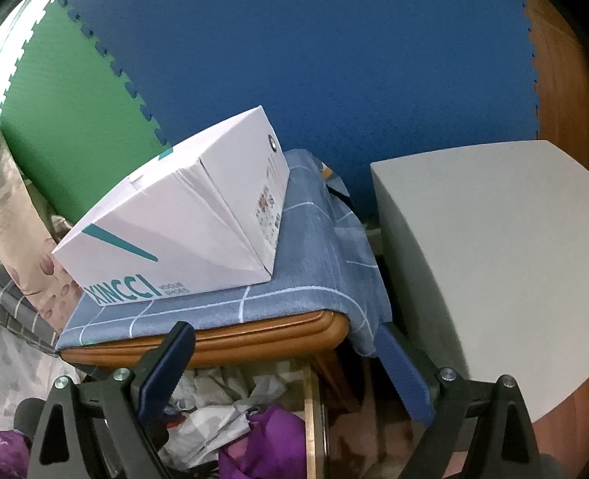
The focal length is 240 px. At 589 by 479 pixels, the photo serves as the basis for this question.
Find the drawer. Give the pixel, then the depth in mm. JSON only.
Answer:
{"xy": [309, 414], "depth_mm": 225}

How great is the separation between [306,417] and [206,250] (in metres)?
0.217

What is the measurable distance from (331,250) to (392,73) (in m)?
0.401

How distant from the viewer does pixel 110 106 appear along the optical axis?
39.5 cm

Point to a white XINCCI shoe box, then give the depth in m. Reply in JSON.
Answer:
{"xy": [185, 234], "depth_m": 0.164}

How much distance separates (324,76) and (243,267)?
1.318 ft

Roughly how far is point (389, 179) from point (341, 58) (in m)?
0.262

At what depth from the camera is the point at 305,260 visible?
20.1 cm

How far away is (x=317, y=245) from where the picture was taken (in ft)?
0.698

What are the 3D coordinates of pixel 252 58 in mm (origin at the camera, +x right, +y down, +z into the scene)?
(-76, -346, 362)

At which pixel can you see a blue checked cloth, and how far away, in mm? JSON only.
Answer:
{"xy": [308, 265], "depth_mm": 194}

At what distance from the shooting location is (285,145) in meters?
0.484

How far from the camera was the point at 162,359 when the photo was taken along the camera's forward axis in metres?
0.073

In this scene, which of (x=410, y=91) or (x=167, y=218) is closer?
(x=167, y=218)

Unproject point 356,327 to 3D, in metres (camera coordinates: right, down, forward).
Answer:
(0.053, 0.073, 0.189)

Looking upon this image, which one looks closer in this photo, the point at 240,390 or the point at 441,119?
the point at 240,390

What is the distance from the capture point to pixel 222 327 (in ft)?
0.567

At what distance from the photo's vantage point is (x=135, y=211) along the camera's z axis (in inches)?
5.89

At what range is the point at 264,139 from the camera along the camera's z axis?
0.276 metres

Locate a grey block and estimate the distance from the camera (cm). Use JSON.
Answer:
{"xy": [493, 265], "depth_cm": 16.1}

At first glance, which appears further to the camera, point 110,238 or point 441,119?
point 441,119

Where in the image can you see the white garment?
(209, 426)
